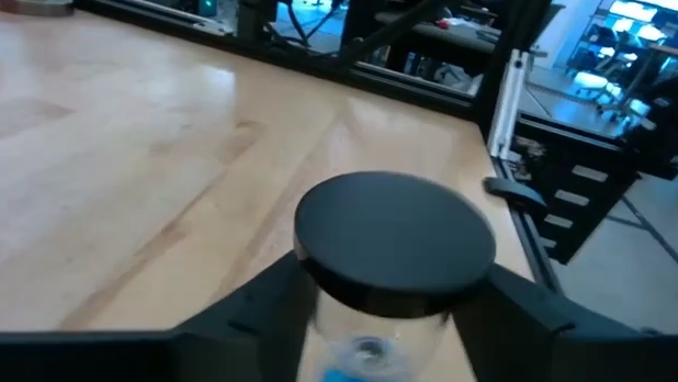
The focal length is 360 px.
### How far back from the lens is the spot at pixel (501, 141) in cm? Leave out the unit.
43.1

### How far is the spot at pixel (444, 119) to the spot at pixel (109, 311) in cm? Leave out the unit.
46.3

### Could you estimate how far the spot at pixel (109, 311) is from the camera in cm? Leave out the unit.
15.3

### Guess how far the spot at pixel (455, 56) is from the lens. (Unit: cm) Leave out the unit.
73.8

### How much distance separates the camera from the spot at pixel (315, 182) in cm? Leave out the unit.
28.4

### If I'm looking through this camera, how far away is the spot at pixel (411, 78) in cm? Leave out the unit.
53.8

